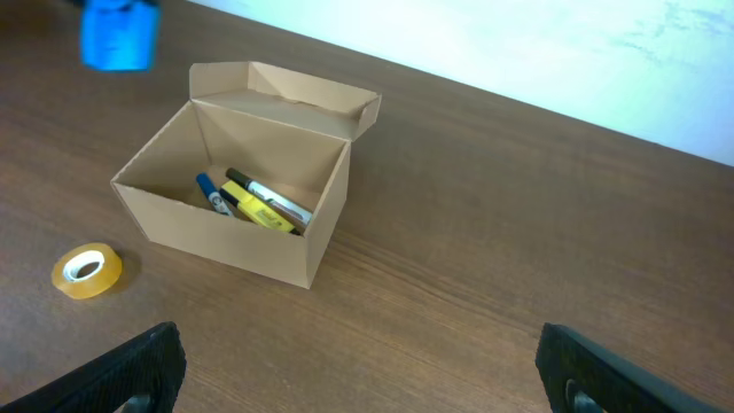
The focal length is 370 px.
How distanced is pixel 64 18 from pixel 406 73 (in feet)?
2.106

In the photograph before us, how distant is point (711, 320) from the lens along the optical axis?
0.420 meters

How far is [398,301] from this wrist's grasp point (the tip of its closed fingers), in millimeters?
316

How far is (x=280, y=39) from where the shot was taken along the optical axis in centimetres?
70.7

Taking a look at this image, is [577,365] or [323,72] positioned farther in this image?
[323,72]

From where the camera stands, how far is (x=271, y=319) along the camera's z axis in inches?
14.81

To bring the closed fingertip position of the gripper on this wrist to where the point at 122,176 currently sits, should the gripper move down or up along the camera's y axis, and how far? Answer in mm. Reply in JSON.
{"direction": "up", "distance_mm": 62}

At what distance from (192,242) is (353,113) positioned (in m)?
0.270

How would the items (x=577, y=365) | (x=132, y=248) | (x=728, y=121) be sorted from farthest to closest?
1. (x=728, y=121)
2. (x=132, y=248)
3. (x=577, y=365)

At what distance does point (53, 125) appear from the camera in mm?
515

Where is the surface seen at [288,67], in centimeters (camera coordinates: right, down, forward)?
(-13.2, -24.2, 65.2)

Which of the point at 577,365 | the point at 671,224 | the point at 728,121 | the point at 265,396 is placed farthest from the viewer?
the point at 728,121

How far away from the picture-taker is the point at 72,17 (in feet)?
2.263

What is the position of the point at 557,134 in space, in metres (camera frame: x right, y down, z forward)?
(0.317, -0.115, 0.605)

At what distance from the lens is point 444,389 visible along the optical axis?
35.0 cm

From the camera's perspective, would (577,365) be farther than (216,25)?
No

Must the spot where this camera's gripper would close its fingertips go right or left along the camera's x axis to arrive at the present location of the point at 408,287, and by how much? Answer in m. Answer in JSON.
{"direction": "right", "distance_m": 0.050}

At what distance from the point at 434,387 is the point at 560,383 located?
296 mm

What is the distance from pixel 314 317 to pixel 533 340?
0.754 ft

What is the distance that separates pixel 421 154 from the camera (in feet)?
1.793

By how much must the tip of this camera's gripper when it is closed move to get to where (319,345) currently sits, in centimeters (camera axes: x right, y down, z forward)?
(-4.3, 10.3, 27.0)

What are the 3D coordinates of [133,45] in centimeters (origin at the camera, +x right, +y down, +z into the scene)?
(-21.1, -14.6, 33.7)

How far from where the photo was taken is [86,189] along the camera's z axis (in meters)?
0.453

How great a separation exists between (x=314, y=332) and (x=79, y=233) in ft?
0.956

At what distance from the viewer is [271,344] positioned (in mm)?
361

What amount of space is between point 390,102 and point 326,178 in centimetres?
22.8

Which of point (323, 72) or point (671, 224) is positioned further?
point (323, 72)
